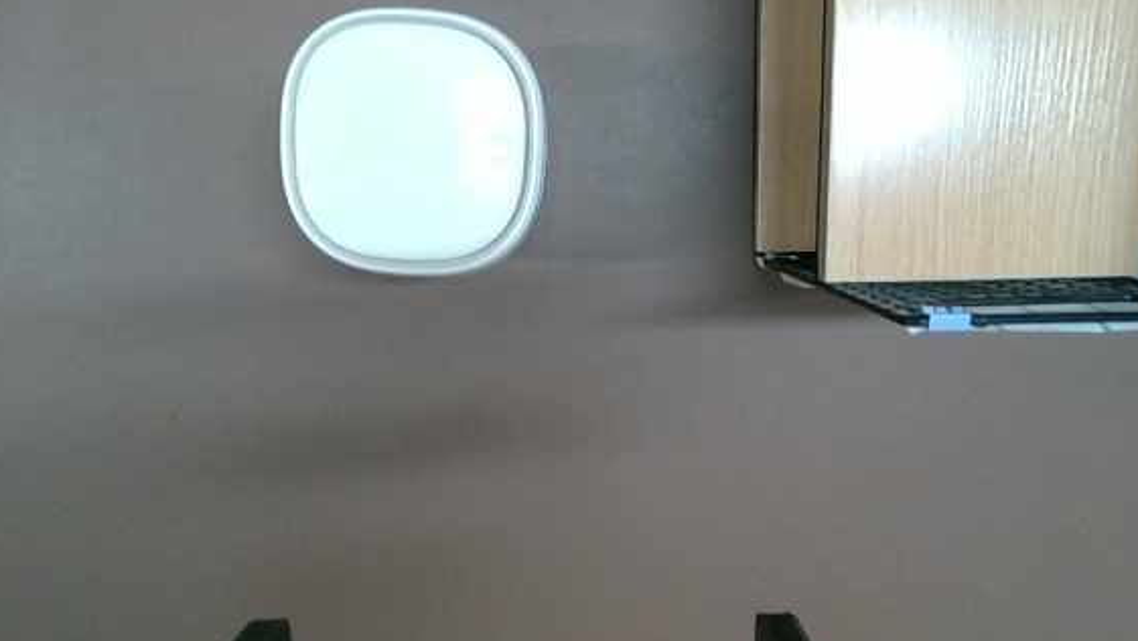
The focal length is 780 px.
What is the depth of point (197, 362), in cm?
54.8
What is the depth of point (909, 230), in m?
0.371
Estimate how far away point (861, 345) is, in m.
0.547
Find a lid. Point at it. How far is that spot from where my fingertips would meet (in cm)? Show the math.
Where the fingertips would meet: at (531, 608), depth ≈ 15.5 cm
Lid: at (414, 140), depth ≈ 38.6 cm
Forward = object depth - fingertip depth = 38.6 - 15.5 = 23.1 cm
Right of the fingertips ≈ -7.2 cm
Down from the fingertips ≈ -15.2 cm
Total distance = sqrt(forward^2 + right^2 + down^2) = sqrt(23.1^2 + (-7.2)^2 + (-15.2)^2) = 28.6 cm
